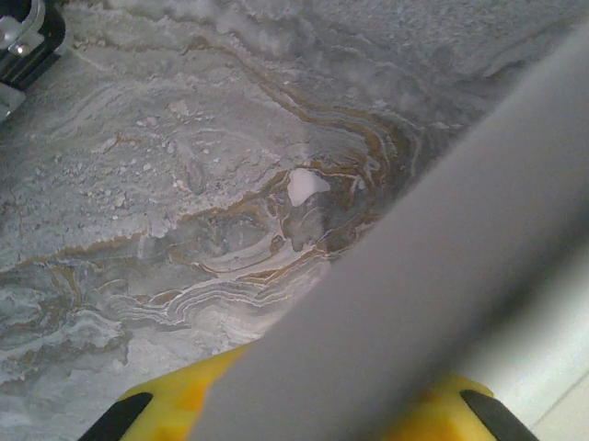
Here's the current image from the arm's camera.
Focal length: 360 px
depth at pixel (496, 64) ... 186 millimeters
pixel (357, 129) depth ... 187 millimeters
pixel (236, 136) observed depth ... 187 millimeters
